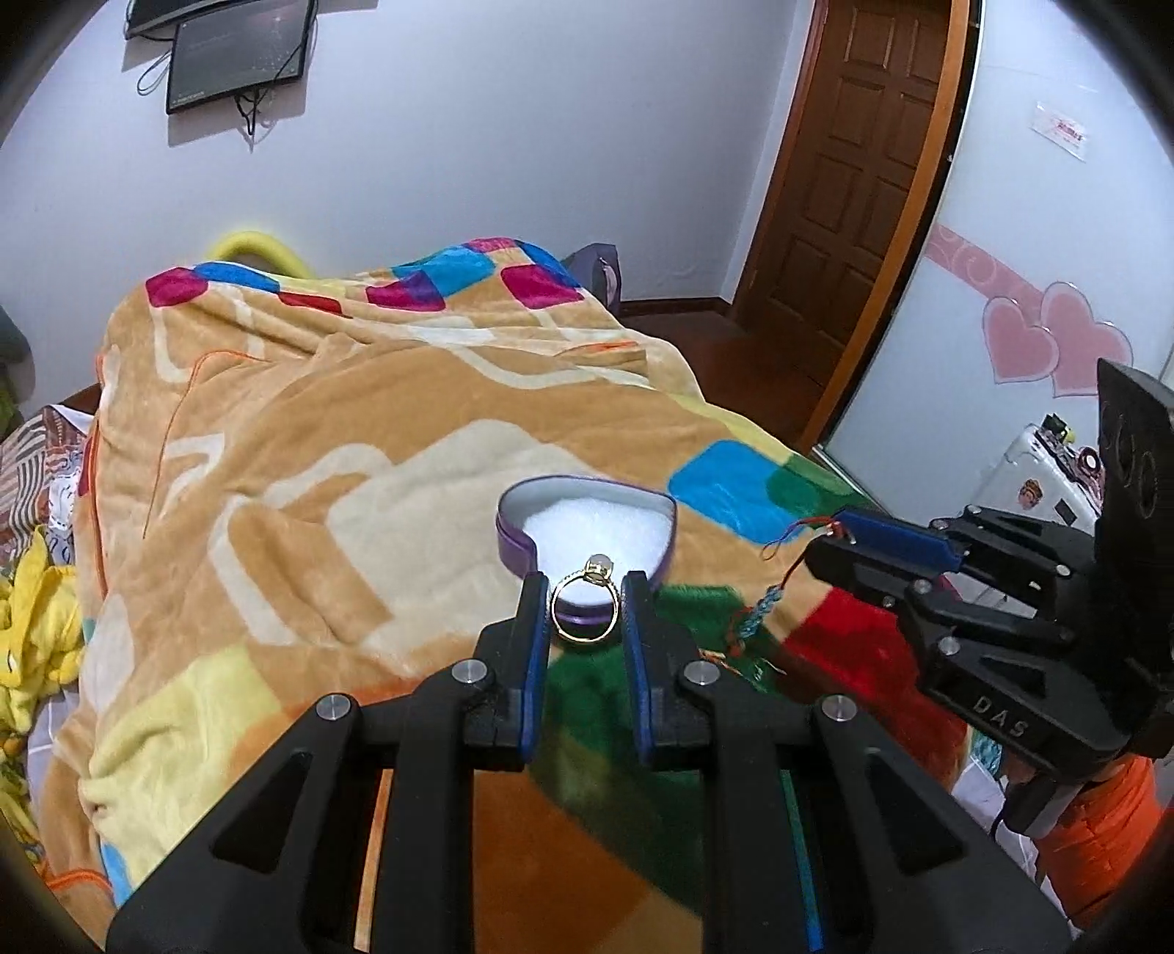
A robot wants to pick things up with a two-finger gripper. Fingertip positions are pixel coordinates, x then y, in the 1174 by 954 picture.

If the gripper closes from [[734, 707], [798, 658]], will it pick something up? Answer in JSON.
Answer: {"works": false, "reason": "misses"}

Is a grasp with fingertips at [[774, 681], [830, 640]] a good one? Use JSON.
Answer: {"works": false, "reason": "misses"}

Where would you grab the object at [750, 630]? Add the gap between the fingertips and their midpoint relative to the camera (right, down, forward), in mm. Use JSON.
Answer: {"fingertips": [[735, 596], [773, 636]], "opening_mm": 31, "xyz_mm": [90, 77, 223]}

